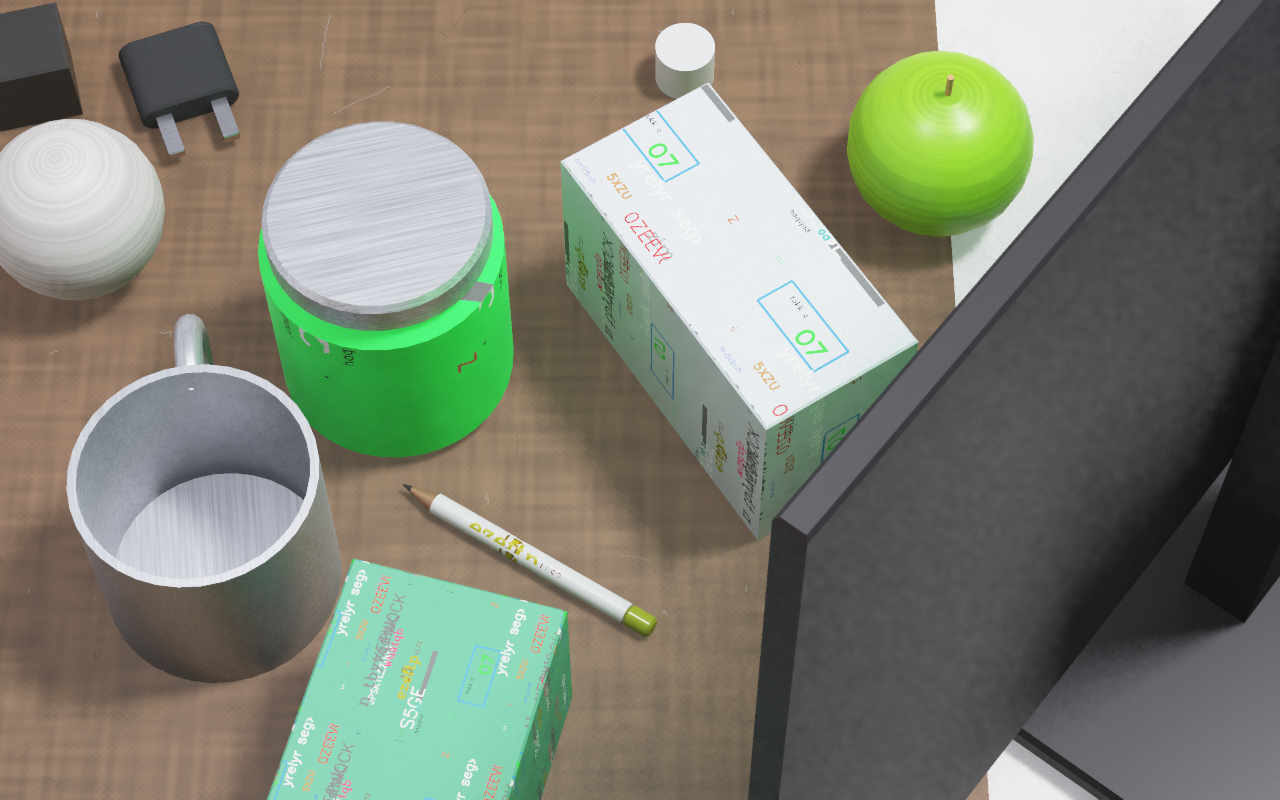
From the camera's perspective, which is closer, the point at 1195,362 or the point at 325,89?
the point at 1195,362

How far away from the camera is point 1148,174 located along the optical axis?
557 mm

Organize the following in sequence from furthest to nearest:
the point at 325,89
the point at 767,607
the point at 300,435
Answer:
the point at 325,89, the point at 300,435, the point at 767,607

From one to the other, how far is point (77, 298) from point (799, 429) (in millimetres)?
277

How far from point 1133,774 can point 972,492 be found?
37.3cm

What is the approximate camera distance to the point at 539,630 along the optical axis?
35.23 inches

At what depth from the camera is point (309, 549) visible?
926 millimetres

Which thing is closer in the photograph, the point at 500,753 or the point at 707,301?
the point at 500,753

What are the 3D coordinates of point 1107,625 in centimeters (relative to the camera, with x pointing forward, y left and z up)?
(96.3, -16.3, -7.9)

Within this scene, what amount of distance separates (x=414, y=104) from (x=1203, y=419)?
0.397 m

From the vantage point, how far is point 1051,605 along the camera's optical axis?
767 millimetres

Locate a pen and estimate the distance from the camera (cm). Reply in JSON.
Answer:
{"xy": [536, 561], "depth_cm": 97.8}

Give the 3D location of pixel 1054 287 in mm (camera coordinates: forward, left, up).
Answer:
(545, -82, 22)

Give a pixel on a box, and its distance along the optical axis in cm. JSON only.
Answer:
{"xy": [726, 298], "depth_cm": 94.3}

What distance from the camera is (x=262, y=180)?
1.067 m

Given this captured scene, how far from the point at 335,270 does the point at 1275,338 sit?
12.17 inches

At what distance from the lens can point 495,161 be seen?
107.1 centimetres

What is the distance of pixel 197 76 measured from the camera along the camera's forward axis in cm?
107.5

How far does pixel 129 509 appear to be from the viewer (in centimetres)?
98.3
